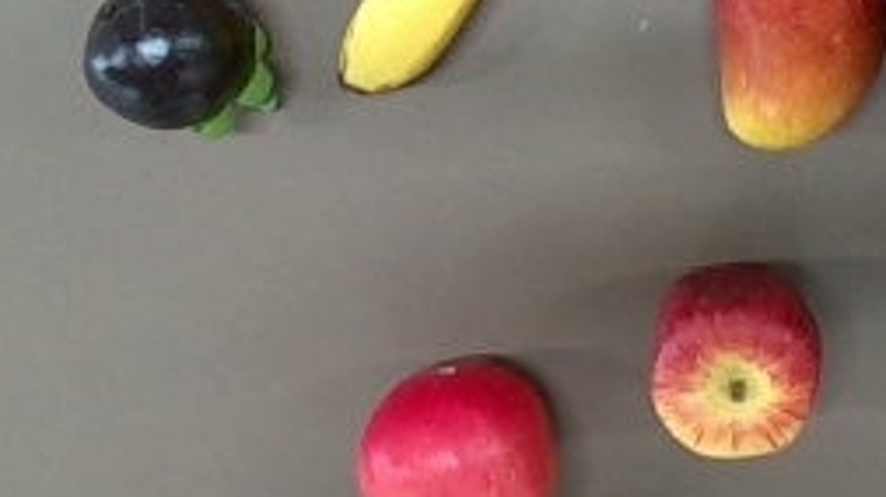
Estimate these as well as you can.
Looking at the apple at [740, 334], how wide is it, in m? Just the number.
0.060
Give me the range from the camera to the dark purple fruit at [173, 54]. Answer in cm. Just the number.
48.8
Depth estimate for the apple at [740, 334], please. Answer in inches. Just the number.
19.4
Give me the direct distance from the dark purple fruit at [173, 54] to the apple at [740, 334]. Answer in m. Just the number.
0.228
